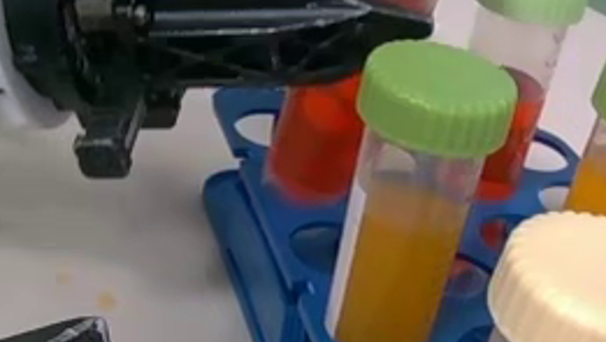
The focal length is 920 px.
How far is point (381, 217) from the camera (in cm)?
20.9
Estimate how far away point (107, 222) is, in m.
0.329
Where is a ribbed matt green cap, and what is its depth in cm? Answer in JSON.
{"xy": [433, 98], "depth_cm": 18.9}
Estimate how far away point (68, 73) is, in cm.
23.7
